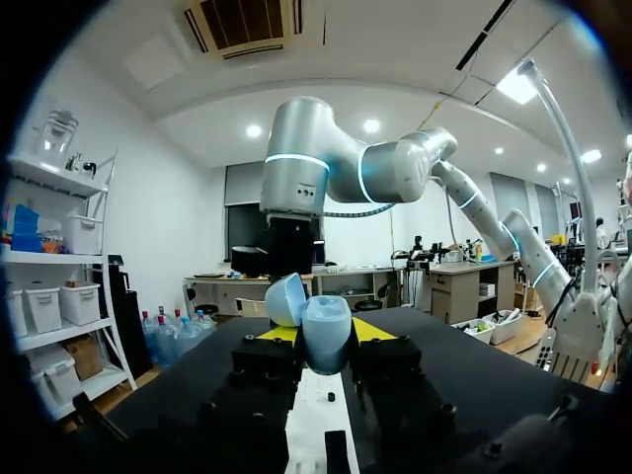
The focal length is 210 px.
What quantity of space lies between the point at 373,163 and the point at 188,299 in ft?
8.801

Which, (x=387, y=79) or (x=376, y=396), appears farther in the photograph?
(x=387, y=79)

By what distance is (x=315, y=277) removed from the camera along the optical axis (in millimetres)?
2549

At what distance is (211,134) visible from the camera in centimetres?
202.0

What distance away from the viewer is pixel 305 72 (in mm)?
1385

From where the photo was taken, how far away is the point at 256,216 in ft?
10.350

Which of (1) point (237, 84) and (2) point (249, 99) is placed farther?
(2) point (249, 99)

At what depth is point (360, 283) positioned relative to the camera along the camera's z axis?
9.329 feet

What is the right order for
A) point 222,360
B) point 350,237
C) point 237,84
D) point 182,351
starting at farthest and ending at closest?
1. point 350,237
2. point 237,84
3. point 182,351
4. point 222,360

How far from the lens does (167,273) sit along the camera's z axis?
73.73 inches

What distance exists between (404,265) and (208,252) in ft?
9.418

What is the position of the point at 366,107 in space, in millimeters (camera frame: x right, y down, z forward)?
(436, -1424, 1851)

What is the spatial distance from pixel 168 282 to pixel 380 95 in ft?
10.032

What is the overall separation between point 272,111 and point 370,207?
194.0cm

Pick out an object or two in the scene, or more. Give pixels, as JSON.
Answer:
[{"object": "lid", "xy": [284, 299]}]

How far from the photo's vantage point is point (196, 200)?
2579 mm

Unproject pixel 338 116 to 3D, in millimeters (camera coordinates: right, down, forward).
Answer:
(138, -1391, 2015)

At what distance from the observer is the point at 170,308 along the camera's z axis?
5.972ft
